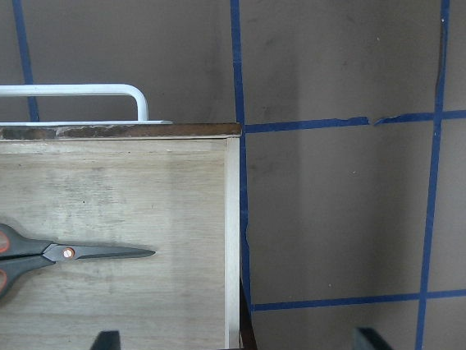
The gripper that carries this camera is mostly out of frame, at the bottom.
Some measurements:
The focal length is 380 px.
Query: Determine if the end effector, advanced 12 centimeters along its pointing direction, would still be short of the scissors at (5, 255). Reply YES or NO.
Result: YES
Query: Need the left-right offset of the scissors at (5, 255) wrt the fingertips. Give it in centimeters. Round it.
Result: Something like 20 centimeters left.
